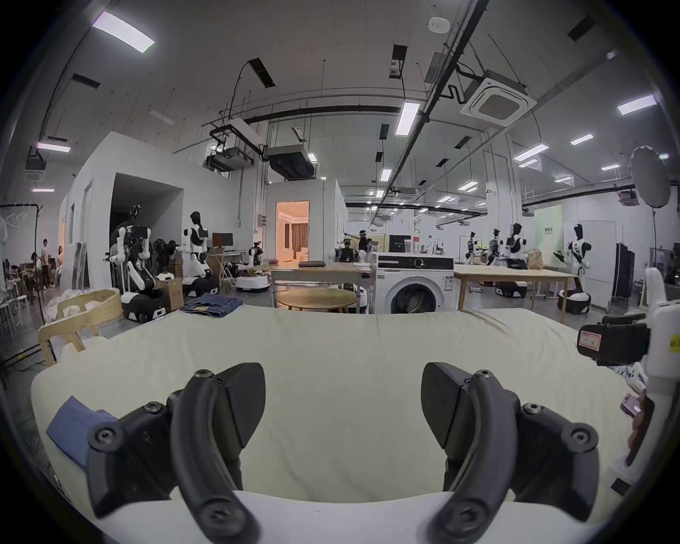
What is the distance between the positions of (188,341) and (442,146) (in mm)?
9446

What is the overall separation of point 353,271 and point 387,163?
879.3cm

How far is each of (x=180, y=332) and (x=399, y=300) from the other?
4.413 feet

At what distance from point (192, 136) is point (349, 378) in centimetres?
713.2

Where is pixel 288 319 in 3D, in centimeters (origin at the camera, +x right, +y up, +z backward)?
(-23.4, -21.3, -88.4)

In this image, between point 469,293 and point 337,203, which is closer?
point 469,293

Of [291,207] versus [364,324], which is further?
[291,207]

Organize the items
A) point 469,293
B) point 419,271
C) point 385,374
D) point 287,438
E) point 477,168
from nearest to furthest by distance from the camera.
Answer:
point 287,438 → point 385,374 → point 419,271 → point 469,293 → point 477,168

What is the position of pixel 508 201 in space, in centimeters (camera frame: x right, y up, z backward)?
(547.7, 231.6, -483.7)

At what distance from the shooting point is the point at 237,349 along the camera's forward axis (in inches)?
21.88

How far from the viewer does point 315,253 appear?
6.47m

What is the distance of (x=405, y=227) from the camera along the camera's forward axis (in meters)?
7.99

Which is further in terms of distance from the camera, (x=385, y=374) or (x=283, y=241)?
(x=283, y=241)

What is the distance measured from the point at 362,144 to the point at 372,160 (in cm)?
116.1

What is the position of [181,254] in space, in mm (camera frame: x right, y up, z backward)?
(-3776, 422, -3834)

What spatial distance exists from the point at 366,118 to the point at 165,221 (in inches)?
263.57

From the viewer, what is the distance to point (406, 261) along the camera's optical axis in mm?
1365

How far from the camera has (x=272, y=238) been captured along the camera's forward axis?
21.216ft

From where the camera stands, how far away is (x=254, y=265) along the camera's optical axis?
12.048 ft

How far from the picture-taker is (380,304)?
1423 millimetres

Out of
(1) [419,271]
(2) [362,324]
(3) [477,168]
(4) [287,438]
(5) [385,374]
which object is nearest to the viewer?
(4) [287,438]

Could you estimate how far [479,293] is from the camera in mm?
3819

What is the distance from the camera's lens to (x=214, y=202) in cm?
478.8
